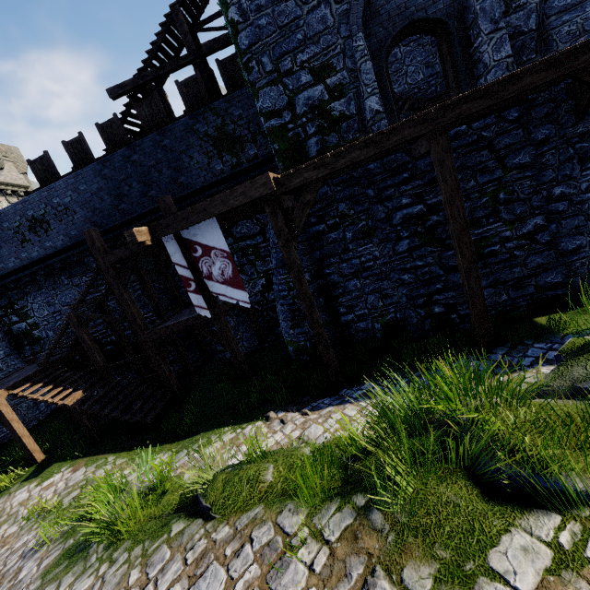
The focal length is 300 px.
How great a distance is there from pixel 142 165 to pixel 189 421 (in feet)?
33.7

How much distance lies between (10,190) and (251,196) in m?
22.7

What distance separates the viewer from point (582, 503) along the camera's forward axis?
1.98m

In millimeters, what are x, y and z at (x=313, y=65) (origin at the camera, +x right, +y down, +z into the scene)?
(556, -6740, 8680)

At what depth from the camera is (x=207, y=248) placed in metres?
8.27

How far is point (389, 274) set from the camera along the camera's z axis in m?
9.28

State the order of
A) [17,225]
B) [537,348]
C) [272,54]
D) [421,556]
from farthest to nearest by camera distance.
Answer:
1. [17,225]
2. [272,54]
3. [537,348]
4. [421,556]

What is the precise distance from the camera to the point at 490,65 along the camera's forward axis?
25.8ft

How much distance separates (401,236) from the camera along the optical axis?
29.5ft

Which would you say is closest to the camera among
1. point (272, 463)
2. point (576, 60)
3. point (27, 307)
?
point (272, 463)

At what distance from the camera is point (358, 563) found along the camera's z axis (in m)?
2.35

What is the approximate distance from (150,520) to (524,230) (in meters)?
11.0

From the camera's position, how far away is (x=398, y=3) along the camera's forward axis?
28.0 feet

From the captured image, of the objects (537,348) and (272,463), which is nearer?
(272,463)

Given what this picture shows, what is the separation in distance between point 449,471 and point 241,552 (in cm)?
226

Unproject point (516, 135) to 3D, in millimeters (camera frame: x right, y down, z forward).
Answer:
(6024, -4321, 8016)

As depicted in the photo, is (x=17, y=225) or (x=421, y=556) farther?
(x=17, y=225)

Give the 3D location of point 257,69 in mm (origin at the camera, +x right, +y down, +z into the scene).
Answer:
(-1136, -6859, 8977)

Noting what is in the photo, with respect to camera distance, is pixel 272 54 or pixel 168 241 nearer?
pixel 168 241

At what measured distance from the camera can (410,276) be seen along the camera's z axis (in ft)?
29.8

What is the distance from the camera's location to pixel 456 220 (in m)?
6.71

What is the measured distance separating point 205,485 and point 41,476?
9.61 m

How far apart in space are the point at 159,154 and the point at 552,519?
47.2 ft
